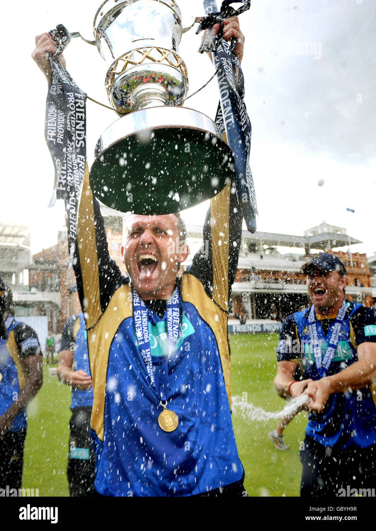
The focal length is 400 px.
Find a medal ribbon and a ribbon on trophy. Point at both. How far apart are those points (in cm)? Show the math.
Medal ribbon: pixel (145, 336), depth ≈ 116.2 cm
Ribbon on trophy: pixel (66, 137), depth ≈ 108.8 cm
Offset in the image plane ≈ 59.7 cm
Depth offset = 116.2 − 108.8 = 7.4 cm
Straight-line distance = √(offset in the image plane² + depth offset²) = √(59.7² + 7.4²) = 60.2 cm
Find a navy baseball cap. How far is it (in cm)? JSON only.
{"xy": [324, 264], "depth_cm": 157.2}
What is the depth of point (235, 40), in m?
1.15
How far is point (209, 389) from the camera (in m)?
1.16
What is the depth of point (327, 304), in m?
1.54
